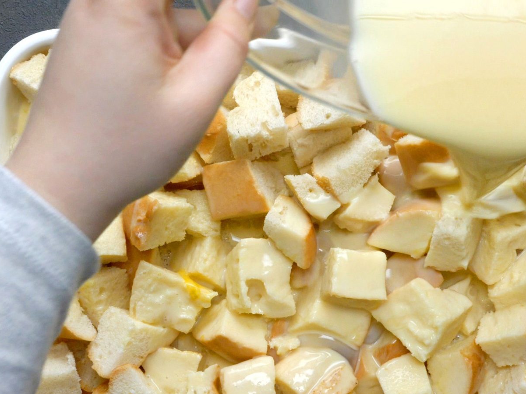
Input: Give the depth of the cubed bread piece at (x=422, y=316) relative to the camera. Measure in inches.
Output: Around 21.0 inches.
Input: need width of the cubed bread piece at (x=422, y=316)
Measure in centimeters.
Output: Just about 4.6 centimeters.
